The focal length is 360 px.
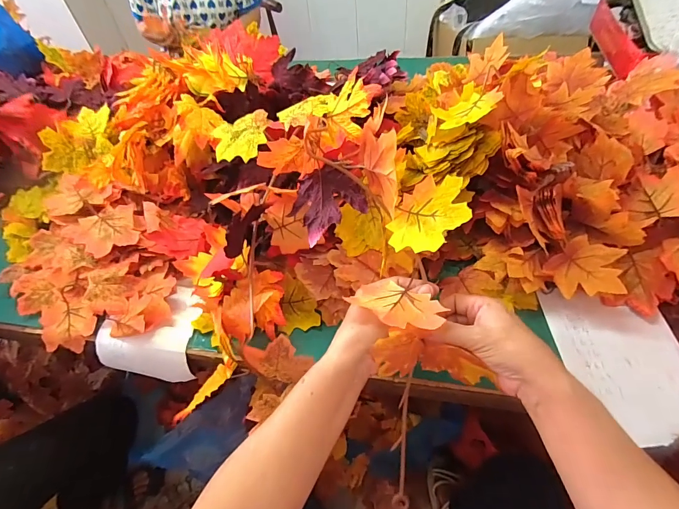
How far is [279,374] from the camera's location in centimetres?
46.9

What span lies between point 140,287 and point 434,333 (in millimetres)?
421

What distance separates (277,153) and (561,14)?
130.1cm

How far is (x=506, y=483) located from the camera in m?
0.523

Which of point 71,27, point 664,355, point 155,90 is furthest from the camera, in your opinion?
point 71,27

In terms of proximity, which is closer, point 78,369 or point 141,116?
point 141,116

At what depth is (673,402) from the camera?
1.265 feet

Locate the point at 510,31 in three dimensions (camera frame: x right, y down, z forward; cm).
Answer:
(58.4, -76.0, 122.3)

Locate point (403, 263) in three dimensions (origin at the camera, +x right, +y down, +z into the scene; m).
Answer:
(0.082, 0.011, 0.461)

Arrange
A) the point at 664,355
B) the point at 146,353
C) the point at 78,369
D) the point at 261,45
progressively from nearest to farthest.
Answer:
the point at 664,355 < the point at 146,353 < the point at 261,45 < the point at 78,369

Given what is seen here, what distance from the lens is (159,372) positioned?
0.513 meters

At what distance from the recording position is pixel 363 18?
2015 millimetres

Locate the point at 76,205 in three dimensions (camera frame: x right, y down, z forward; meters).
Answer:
(-0.408, -0.076, 0.557)

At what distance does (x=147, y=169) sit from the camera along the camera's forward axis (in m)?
0.648

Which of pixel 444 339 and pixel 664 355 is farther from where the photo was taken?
pixel 664 355

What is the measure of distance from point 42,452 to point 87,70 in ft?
3.073

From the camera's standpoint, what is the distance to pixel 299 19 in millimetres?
2045

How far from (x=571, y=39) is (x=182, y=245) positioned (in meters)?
1.449

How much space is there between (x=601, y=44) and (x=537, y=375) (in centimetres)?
97.9

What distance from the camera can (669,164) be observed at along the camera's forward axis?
486 mm

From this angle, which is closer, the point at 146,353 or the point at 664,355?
the point at 664,355

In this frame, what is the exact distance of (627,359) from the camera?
16.70 inches

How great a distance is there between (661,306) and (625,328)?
6.1 centimetres
